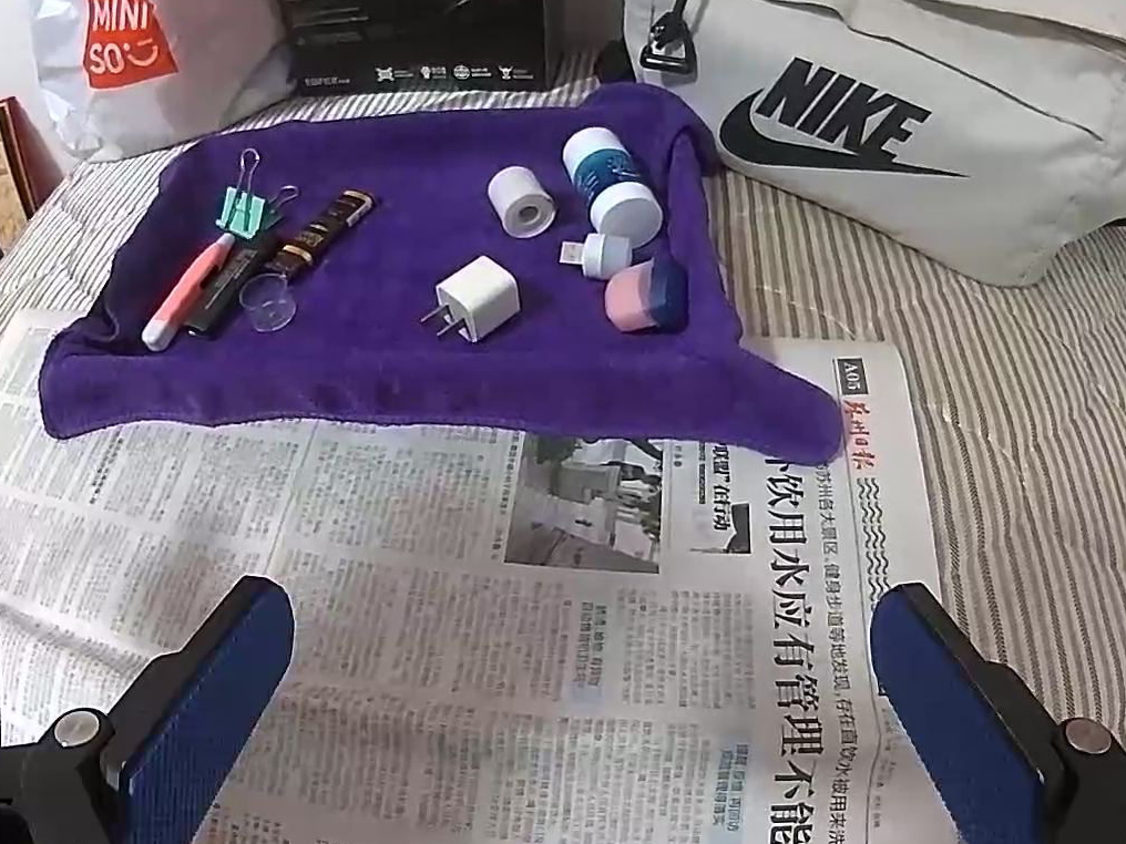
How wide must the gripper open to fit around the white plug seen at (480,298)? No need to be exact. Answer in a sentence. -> Side to side, the width of the white plug seen at (480,298) is about 33 mm.
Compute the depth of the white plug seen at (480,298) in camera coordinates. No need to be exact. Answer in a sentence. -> Relative to the camera, the white plug seen at (480,298) sits at a depth of 307 mm.
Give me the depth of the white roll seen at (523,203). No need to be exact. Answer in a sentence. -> The depth at the white roll seen at (523,203) is 353 mm.
